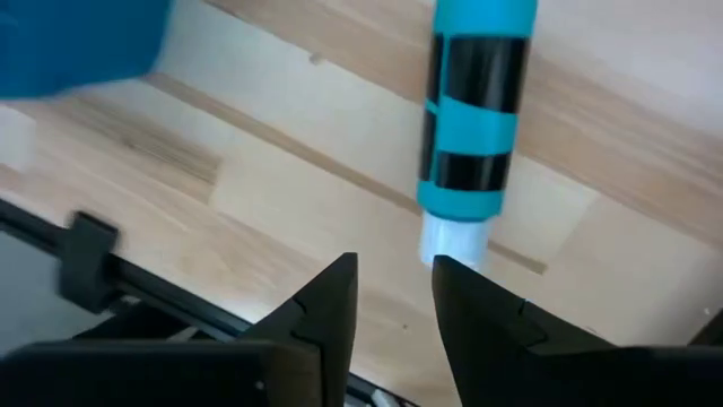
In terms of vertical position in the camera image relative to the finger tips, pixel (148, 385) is further down.
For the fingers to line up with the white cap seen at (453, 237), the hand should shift 1.0 in to the right.
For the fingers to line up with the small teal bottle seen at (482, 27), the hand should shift 1.0 in to the right.
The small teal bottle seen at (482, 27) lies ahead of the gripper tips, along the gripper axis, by 1.1 in.
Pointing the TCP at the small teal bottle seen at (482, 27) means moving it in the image up.
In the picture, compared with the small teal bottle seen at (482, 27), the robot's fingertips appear lower.
